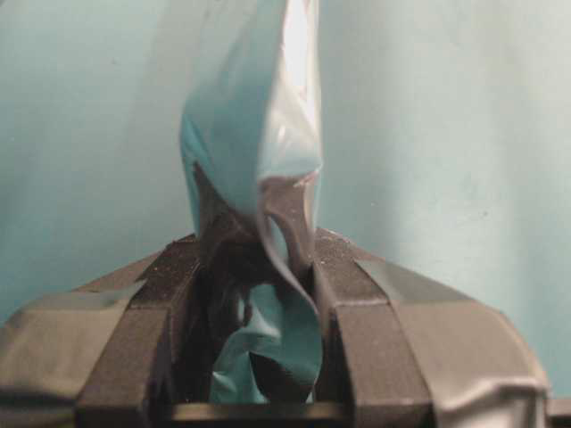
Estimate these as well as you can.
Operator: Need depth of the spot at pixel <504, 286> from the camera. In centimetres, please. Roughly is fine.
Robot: 17 cm
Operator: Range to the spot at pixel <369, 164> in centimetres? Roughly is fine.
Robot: 18 cm
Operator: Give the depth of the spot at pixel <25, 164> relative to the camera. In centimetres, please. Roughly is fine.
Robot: 17 cm
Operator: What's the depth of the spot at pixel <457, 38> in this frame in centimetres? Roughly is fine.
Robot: 22 cm
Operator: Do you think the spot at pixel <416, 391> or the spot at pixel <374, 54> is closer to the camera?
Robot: the spot at pixel <416, 391>
